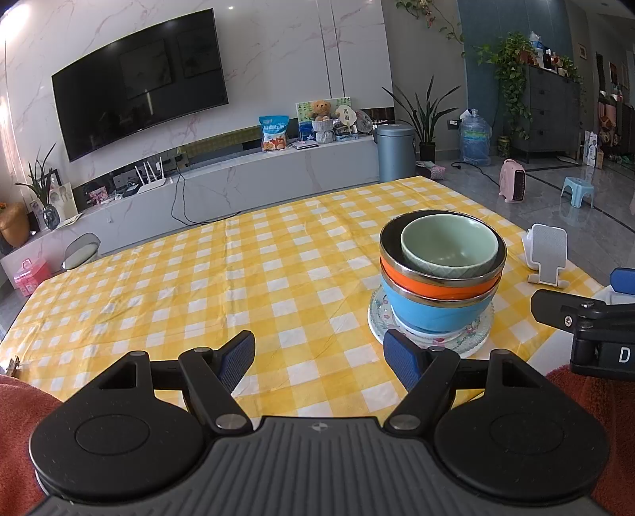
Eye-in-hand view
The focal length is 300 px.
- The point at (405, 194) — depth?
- The camera sees the point at (405, 194) at a depth of 638 mm.
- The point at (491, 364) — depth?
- The camera sees the point at (491, 364) at a depth of 80 mm.
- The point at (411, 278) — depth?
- The camera sees the point at (411, 278) at a depth of 231 mm.
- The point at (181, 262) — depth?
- The camera sees the point at (181, 262) at a depth of 518 mm.
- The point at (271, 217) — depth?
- The camera sees the point at (271, 217) at a depth of 626 mm.
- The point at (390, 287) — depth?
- The camera sees the point at (390, 287) at a depth of 255 mm.
